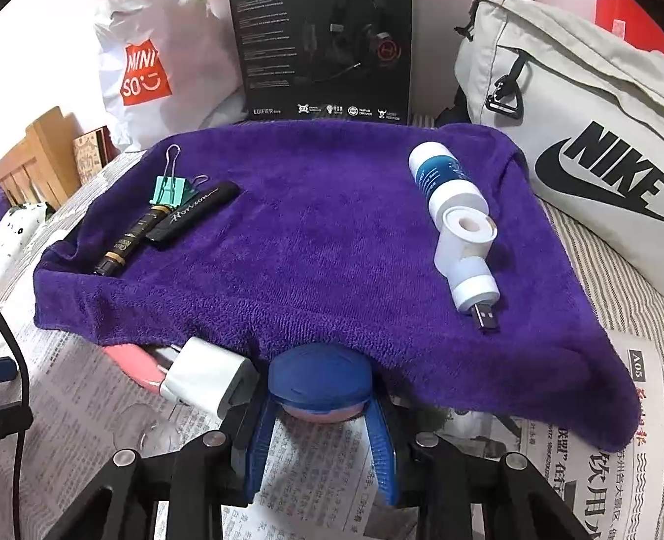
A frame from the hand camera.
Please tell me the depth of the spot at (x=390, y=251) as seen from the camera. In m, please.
Roughly 0.175 meters.
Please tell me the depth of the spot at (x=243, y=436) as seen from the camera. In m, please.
Roughly 0.073 meters.
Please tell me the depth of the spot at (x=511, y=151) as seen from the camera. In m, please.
Roughly 0.197 meters.
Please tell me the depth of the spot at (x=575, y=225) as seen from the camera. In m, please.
Roughly 0.206 meters.
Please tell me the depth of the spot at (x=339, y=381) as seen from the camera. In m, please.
Roughly 0.094 meters.
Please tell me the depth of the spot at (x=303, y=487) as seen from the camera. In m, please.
Roughly 0.095 meters.
